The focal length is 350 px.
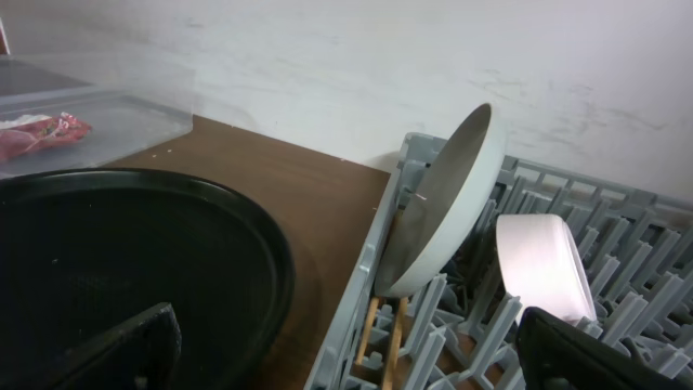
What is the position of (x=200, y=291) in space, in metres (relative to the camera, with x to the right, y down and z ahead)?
(-0.130, 0.090, 0.321)

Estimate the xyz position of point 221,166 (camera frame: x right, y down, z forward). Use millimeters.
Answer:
(-193, -44, 555)

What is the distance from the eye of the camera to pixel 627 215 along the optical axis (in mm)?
499

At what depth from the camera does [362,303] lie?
260 millimetres

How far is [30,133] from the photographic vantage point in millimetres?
451

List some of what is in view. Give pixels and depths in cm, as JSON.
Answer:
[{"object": "wooden chopsticks", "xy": [369, 329], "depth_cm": 29.7}]

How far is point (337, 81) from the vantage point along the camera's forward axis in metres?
0.613

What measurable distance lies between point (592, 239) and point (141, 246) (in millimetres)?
485

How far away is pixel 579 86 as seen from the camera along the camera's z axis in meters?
0.500

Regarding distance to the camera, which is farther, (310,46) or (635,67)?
(310,46)

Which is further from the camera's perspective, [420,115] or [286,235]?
[420,115]

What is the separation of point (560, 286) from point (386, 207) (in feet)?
0.490

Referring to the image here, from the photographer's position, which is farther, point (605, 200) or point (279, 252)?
point (605, 200)

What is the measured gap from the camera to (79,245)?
1.131 ft

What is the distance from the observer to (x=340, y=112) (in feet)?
2.082

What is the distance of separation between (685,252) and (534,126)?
10.11 inches

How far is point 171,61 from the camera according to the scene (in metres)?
0.702

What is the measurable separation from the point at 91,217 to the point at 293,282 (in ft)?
0.800
